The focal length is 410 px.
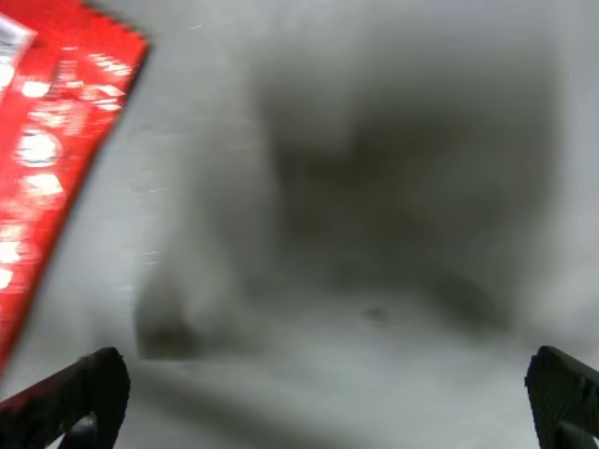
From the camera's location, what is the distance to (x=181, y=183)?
91mm

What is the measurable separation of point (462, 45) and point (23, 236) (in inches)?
4.07

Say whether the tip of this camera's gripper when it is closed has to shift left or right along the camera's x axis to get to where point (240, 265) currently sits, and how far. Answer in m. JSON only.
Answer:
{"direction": "left", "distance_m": 0.020}

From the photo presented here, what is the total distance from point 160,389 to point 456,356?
3.11 inches

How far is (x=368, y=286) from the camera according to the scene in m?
0.099

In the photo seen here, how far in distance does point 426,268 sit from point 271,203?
0.134 ft

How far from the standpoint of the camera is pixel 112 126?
87mm

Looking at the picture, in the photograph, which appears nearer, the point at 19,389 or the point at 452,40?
the point at 452,40

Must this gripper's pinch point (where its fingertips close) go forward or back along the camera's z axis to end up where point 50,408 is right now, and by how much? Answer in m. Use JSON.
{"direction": "back", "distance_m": 0.021}

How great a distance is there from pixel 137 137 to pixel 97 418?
5.9 centimetres

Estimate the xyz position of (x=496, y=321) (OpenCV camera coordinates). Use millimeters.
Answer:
(51, 25, 101)

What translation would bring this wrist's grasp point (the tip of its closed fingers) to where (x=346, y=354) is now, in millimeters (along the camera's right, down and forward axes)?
(6, 0, 10)

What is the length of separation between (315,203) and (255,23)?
1.54 inches

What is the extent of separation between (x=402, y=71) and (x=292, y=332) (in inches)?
2.64

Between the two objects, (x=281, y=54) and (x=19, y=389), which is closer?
(x=281, y=54)

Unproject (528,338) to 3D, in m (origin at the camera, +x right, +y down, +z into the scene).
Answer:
(0.061, 0.030, 0.103)

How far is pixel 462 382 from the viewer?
106 mm

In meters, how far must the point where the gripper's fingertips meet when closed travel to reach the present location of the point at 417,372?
0.028

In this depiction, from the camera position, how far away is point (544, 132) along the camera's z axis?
0.288 ft

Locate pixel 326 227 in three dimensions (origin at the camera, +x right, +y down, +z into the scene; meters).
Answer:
(0.006, 0.001, 0.095)

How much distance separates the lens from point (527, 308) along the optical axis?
0.329 ft

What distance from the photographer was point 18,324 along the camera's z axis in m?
0.104

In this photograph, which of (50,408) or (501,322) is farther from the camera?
(501,322)

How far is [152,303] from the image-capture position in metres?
0.101

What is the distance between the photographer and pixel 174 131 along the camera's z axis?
8.7 cm
